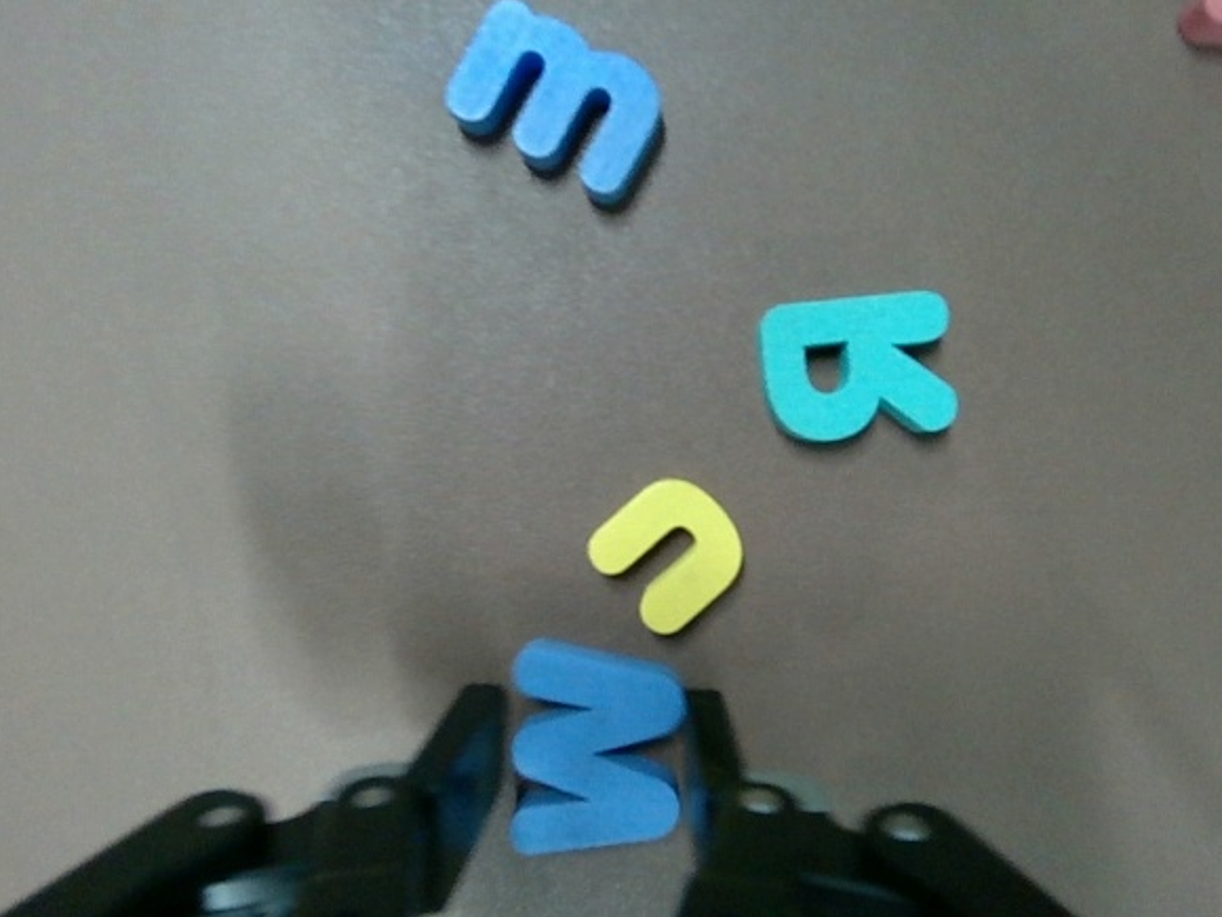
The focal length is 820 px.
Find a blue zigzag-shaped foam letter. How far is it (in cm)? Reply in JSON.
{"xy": [603, 795], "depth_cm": 15.0}
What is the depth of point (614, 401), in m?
0.156
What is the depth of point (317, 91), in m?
0.154
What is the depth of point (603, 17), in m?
0.154
